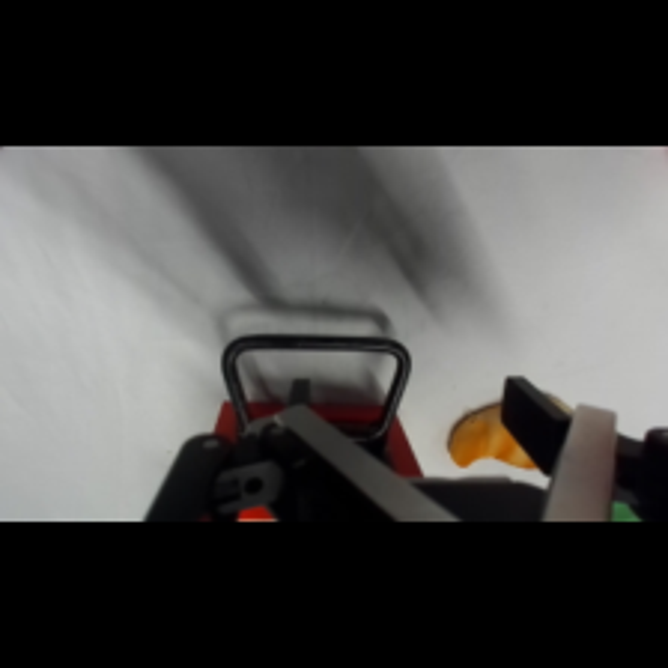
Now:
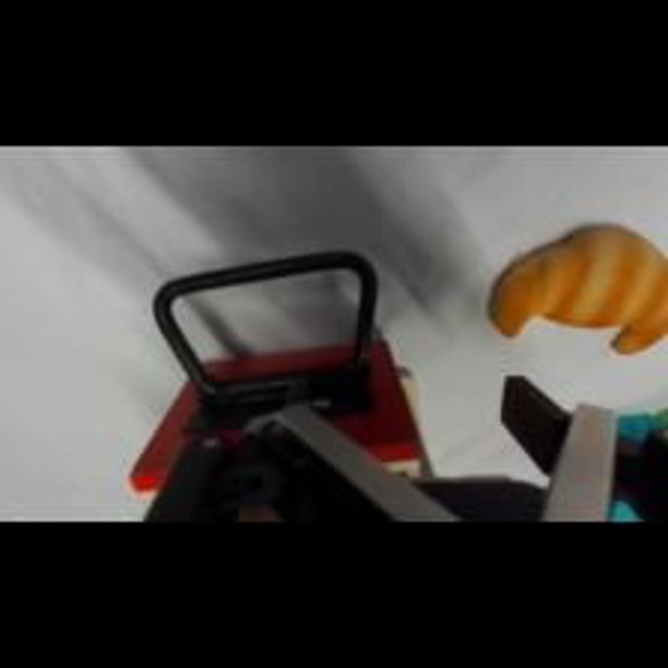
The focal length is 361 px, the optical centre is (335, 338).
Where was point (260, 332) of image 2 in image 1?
hidden
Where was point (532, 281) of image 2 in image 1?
[478, 437]
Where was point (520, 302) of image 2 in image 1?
[469, 449]
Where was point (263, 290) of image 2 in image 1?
hidden
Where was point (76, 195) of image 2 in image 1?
[121, 379]
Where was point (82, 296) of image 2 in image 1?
[118, 443]
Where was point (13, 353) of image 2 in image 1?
[56, 482]
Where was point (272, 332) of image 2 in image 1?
hidden
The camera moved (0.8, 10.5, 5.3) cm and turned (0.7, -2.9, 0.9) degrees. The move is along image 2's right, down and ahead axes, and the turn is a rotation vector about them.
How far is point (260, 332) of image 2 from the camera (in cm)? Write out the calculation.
Match in image 1: hidden, so can't triangulate
Estimated depth ≈ 22.4 cm
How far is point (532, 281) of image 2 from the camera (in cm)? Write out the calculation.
Match in image 1: (478, 437)
Lens distortion: small
Without the rotation = (478, 437) rotated by (-0.7, 2.9, -0.9) degrees = (502, 442)
Disparity in y = 442 - 281 = 161 px
Pixels from centre = 442 - 338 = 104 px
Depth = (focal length · move down - pixels from centre · move ahead) / disparity = (361 · 10.5 - 104 · 5.3) / 161 = (3790.5 - 551.2) / 161 = 3239.3 / 161 = 20.1 cm
